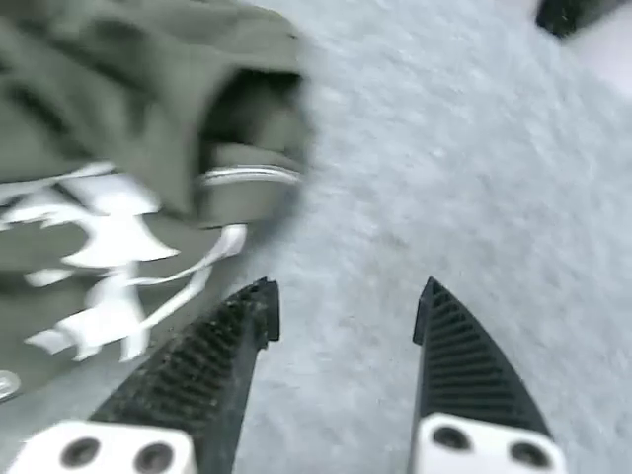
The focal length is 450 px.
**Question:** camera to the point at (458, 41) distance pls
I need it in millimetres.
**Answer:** about 265 mm

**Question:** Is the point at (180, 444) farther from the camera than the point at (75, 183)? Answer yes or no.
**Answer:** no

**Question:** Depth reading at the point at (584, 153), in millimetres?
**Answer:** about 276 mm

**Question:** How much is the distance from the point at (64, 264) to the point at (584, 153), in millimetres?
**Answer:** about 292 mm

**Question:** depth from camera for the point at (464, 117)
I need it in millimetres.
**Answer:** about 263 mm

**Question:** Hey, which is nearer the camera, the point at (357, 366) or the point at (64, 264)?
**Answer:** the point at (64, 264)

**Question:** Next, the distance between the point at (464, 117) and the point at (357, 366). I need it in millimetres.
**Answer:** about 155 mm

